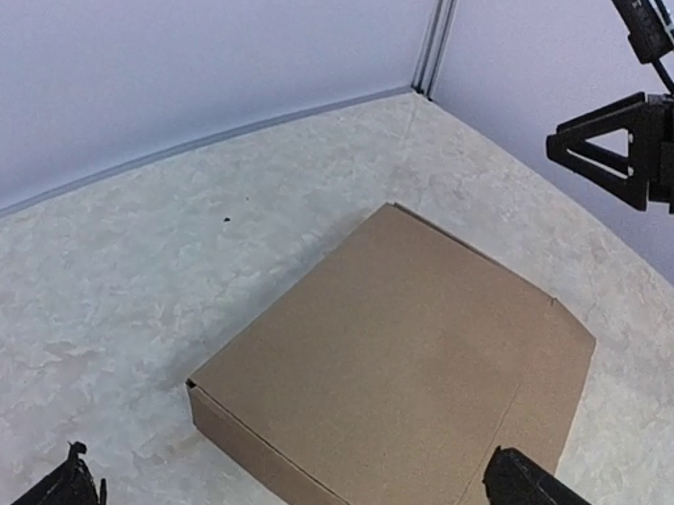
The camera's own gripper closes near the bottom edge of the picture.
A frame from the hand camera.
- Do we move right or left to line up with the cardboard box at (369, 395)?
= right
- Given the gripper's current pointing direction, how far ahead of the fingertips is the cardboard box? (Unit: cm)
= 15.5
